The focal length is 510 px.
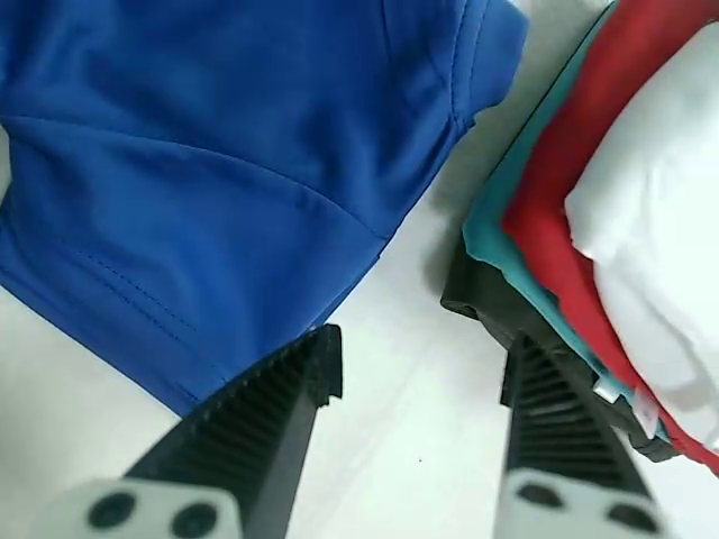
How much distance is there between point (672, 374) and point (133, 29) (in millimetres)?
228

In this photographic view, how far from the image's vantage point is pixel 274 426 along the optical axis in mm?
96

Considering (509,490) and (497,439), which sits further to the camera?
(497,439)

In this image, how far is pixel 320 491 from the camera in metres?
0.222

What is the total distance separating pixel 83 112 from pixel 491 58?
0.162m

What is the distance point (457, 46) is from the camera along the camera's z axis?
210 millimetres

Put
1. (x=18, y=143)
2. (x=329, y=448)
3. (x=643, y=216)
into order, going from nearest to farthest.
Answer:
1. (x=643, y=216)
2. (x=18, y=143)
3. (x=329, y=448)

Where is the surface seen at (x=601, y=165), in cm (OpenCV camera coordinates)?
(7.3, -3.3, 16.0)

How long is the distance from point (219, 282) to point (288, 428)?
11.6cm

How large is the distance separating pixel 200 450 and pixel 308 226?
13.0 centimetres

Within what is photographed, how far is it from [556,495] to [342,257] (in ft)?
0.478

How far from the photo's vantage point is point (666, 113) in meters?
0.154

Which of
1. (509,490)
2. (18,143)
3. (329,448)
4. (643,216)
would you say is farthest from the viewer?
(329,448)

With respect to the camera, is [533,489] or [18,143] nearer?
[533,489]

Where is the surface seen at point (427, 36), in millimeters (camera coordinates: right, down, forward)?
(24, -96, 209)

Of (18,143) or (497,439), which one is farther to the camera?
(497,439)

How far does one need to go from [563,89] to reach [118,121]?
0.568ft

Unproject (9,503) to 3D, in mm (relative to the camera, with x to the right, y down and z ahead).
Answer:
(-136, 88, 189)

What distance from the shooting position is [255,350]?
0.681 feet

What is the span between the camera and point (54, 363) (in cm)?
19.0

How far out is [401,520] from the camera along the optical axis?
0.234m

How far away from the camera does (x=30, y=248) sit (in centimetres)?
18.2

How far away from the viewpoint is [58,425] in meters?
0.192
